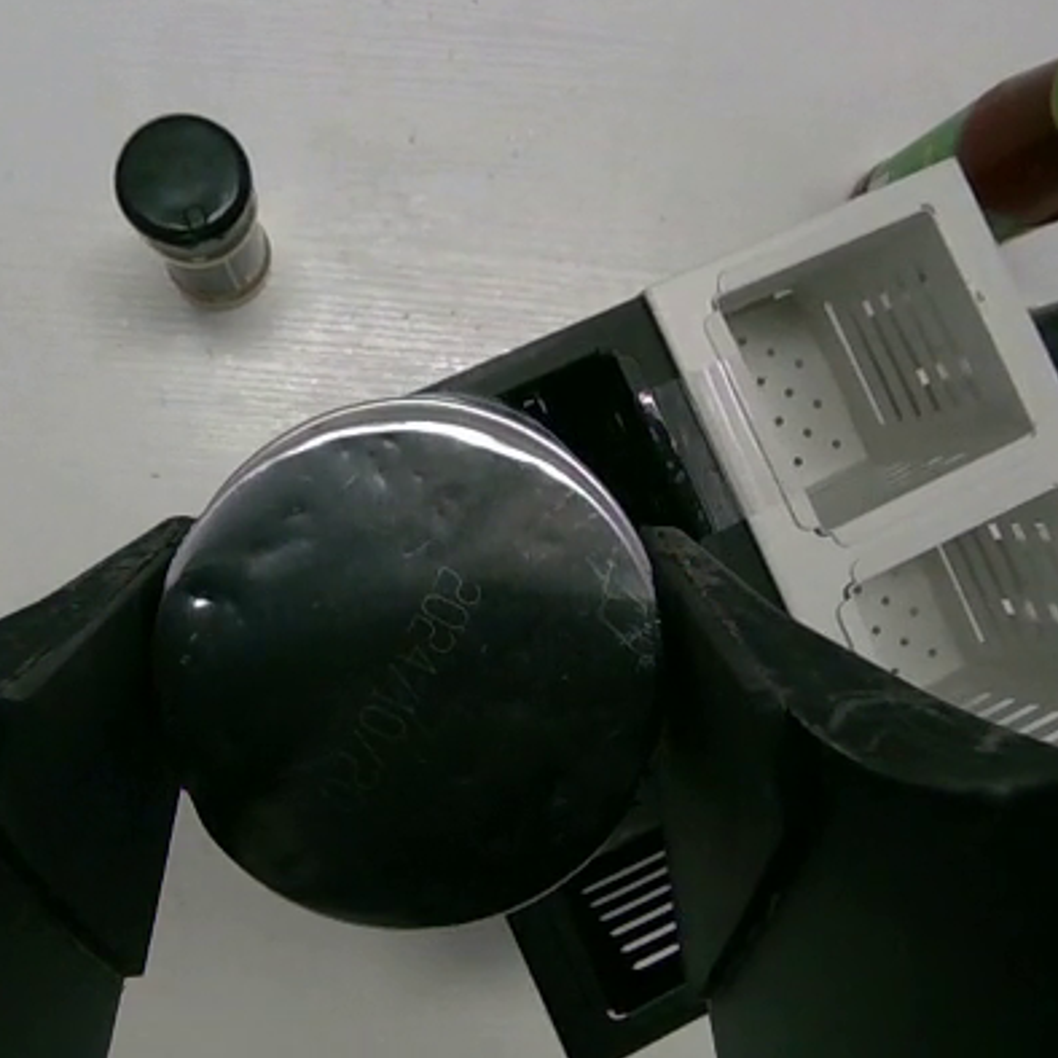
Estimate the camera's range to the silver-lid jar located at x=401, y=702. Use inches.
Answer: 4.5 inches
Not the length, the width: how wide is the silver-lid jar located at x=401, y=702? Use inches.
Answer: 2.2 inches
